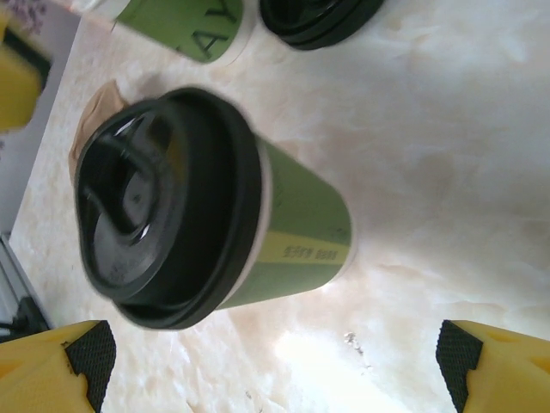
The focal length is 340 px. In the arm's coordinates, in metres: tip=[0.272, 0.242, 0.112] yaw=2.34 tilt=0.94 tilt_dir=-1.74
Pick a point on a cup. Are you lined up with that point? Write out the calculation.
Cup: at (284, 233)
Going straight down, the gripper lands at: (400, 320)
Offset right in the image ≈ -0.010 m
Offset up in the image ≈ 0.033 m
Image right, in the arm's axes = (cos(yaw), sin(yaw)) = (cos(2.34), sin(2.34)) = (-0.696, 0.718)
Image up, in the arm's axes = (-sin(yaw), cos(yaw)) = (-0.718, -0.696)
Move = offset right × image right + offset up × image up = -0.010 × (-0.696, 0.718) + 0.033 × (-0.718, -0.696) = (-0.017, -0.030) m
New position = tip + move = (0.272, 0.242) + (-0.017, -0.030) = (0.255, 0.212) m
Distance to move = √((-0.017)² + (-0.030)²) = 0.034 m
Lined up (within 0.02 m)? 0.034 ≥ 0.02, so no
